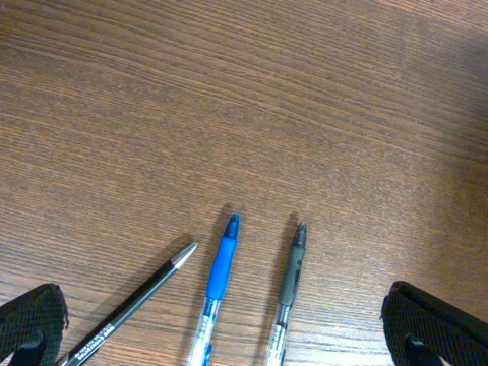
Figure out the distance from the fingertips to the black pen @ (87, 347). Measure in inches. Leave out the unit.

6.2

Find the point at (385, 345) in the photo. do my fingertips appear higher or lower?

higher

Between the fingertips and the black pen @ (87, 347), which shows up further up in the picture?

the fingertips

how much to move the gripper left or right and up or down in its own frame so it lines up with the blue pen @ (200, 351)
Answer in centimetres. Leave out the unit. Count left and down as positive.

[1.8, 12.3]

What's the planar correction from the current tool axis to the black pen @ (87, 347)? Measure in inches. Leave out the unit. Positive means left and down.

[3.5, 4.4]

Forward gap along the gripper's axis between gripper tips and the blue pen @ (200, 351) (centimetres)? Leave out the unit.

7.6

